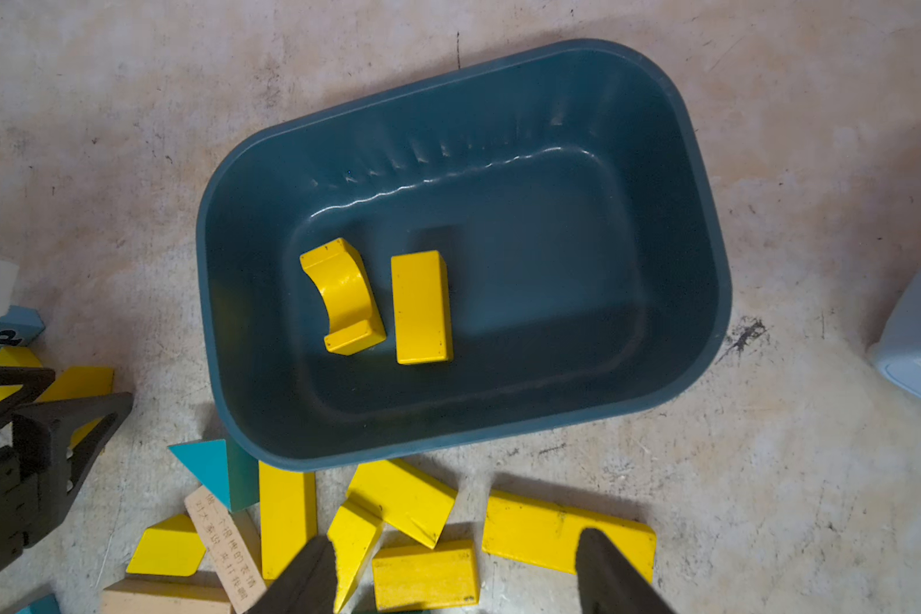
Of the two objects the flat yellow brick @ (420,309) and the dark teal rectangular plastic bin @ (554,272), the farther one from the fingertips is the dark teal rectangular plastic bin.
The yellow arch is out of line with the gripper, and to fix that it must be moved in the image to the right.
